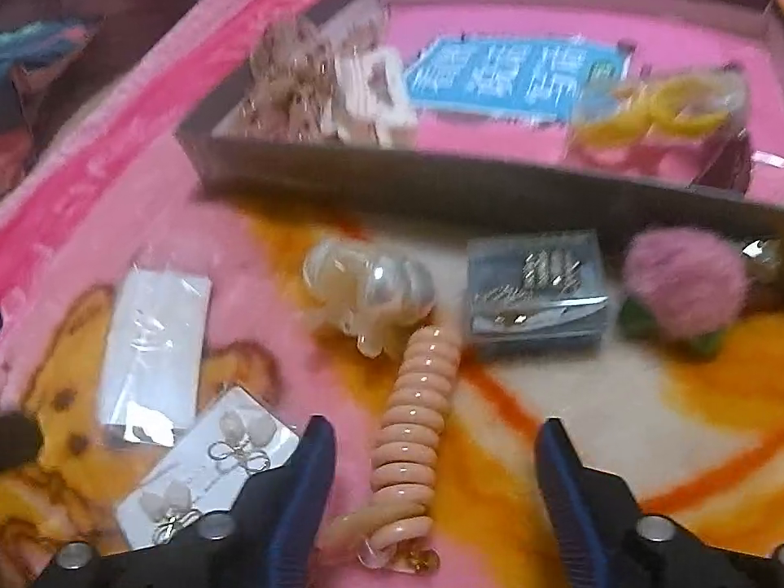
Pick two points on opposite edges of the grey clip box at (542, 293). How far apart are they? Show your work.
Physical size ≈ 4.4 cm
Opposite edges: (464, 298), (607, 290)
Apparent size = √((607 - 464)² + (298 - 290)²) = 143 px
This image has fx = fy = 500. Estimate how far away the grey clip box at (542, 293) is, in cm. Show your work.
Distance = focal length · physical size / apparent size = 500 · 4.4 / 143 = 15.4 cm
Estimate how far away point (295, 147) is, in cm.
18.7
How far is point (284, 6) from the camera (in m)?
0.403
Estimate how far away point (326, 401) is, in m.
0.156
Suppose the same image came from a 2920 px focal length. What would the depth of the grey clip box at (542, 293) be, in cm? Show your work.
Distance = focal length · physical size / apparent size = 2920 · 4.4 / 143 = 89.8 cm
